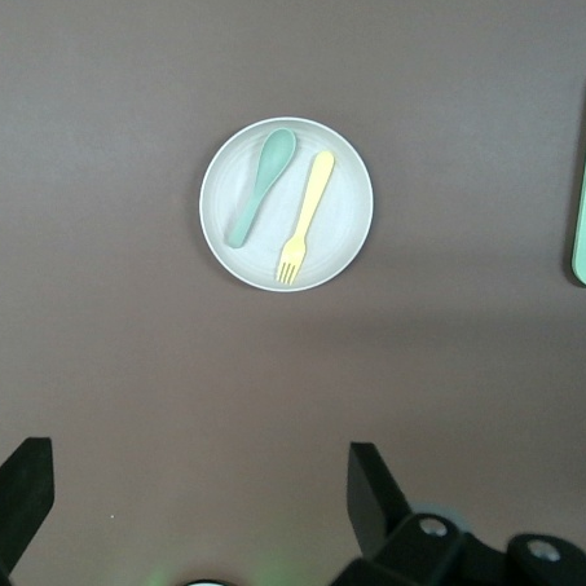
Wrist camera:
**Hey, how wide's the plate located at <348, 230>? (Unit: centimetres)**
20.2

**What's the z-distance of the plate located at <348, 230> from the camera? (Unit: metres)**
0.598

